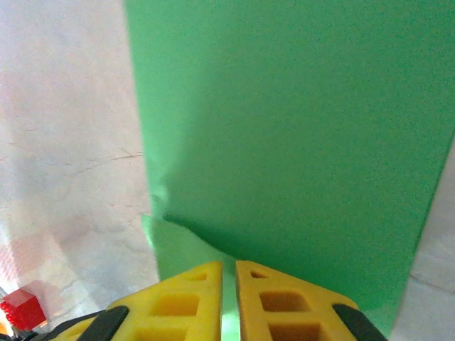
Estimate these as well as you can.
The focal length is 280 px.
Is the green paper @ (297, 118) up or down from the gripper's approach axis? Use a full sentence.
In the gripper frame, the vertical direction toward the green paper @ (297, 118) is up.
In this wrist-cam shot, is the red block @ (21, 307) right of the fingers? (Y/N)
N
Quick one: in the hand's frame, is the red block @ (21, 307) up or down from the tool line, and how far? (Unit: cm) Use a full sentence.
The TCP, moving up or down in the gripper frame to center on the red block @ (21, 307), needs to go 19.6 cm down.
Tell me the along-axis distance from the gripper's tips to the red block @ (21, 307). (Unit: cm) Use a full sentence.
The forward distance from the fingertips along the gripper's axis to the red block @ (21, 307) is 13.8 cm.
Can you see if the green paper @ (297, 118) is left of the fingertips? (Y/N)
N
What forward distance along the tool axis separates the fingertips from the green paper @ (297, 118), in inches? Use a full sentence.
Projected onto the approach axis, the distance from the fingertips to the green paper @ (297, 118) comes to 0.3 in.
